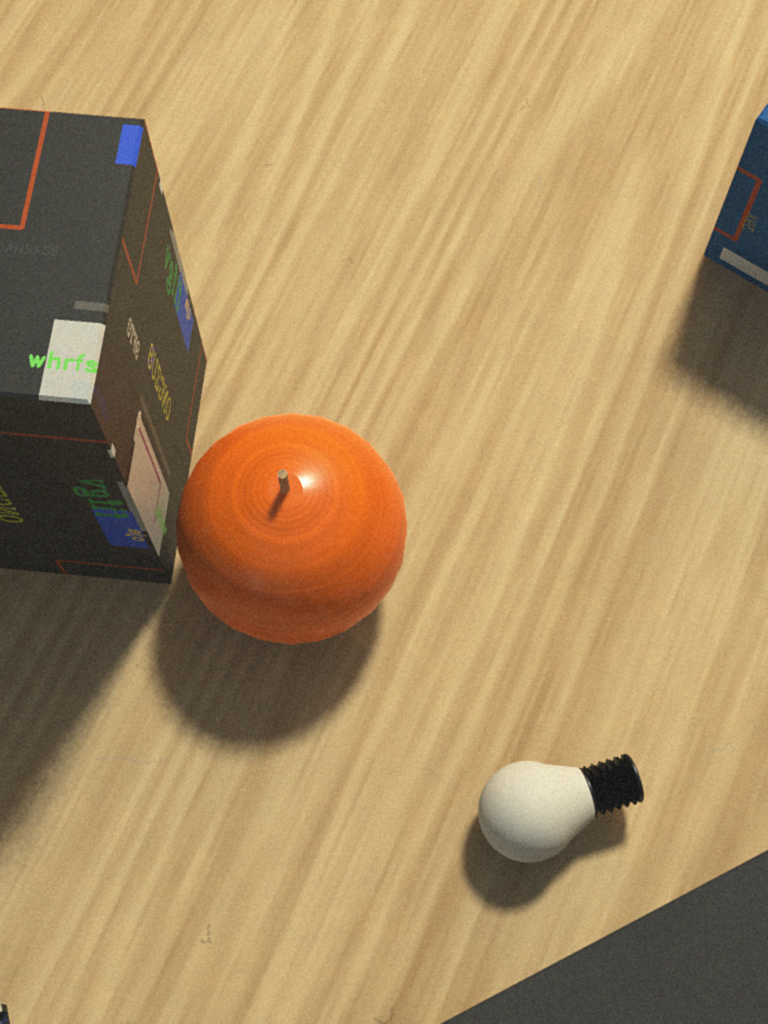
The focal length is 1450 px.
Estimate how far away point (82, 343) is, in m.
0.310
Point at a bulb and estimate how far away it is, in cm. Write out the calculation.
Location: (552, 803)
Endpoints: (483, 833), (631, 759)
Size in pixels = √((631 − 483)² + (833 − 759)²) = 165 px
Physical size ≈ 4.4 cm
Depth = focal length × physical size / size in pixels = 1450 × 4.4 / 165 = 38.7 cm
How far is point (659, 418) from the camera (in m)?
0.438
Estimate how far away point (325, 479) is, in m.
0.370
